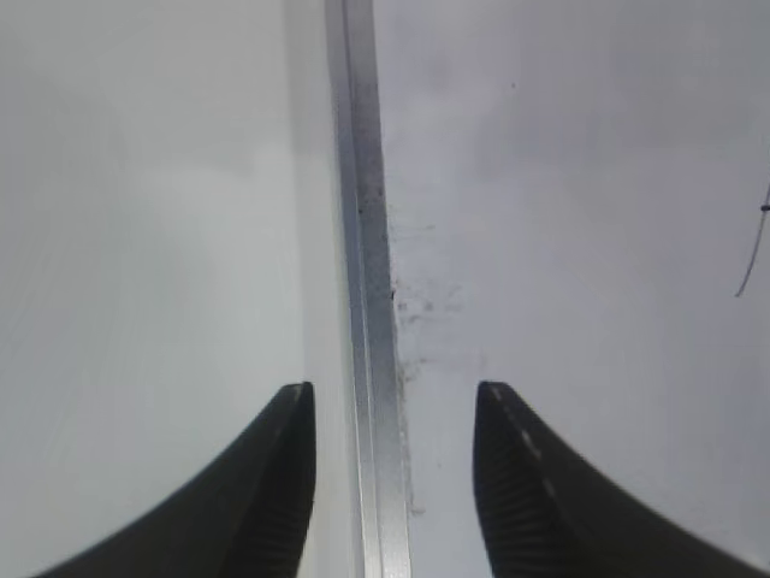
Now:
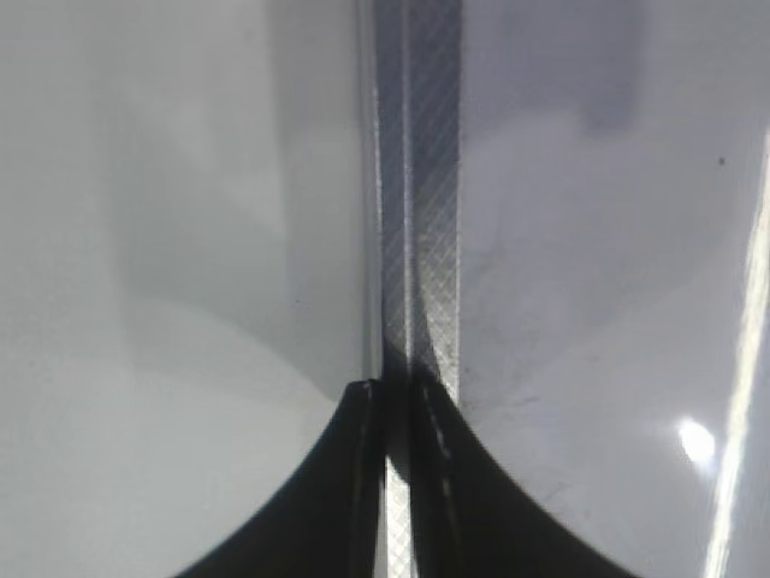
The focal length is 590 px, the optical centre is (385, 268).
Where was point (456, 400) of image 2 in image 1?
[394, 222]
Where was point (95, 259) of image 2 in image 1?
[196, 149]
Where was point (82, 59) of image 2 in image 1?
[201, 48]
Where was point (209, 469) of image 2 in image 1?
[250, 284]
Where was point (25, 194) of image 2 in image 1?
[166, 113]
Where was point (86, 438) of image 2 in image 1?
[179, 257]
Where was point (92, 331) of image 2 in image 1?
[190, 190]
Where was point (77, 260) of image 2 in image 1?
[187, 149]
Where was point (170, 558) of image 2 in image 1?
[221, 347]
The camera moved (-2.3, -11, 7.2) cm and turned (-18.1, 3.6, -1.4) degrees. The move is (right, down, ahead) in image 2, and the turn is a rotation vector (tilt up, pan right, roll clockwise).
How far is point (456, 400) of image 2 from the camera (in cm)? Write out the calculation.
Same point in image 1: (394, 222)
Lens distortion: small
Without the rotation = (394, 222) rotated by (18.1, -3.6, 1.4) degrees = (359, 23)
Parallax in y = 23 - 400 = -377 px
Pixels from centre = 23 - 268 = -245 px
Depth = (focal length * move down - pixels from centre * move ahead) / parallax = (590 * (-11) - (-245) * 7.2) / (-377) = (-6490 - (-1764)) / (-377) = -4726 / (-377) = 12.5 cm
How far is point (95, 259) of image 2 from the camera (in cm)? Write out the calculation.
Same point in image 1: (196, 149)
Lens distortion: small
Without the rotation = (196, 149) rotated by (18.1, -3.6, 1.4) degrees = (132, -78)
Parallax in y = -78 - 259 = -337 px
Pixels from centre = -78 - 268 = -346 px
Depth = (focal length * move down - pixels from centre * move ahead) / parallax = (590 * (-11) - (-346) * 7.2) / (-337) = (-6490 - (-2491.2)) / (-337) = -3998.8 / (-337) = 11.9 cm
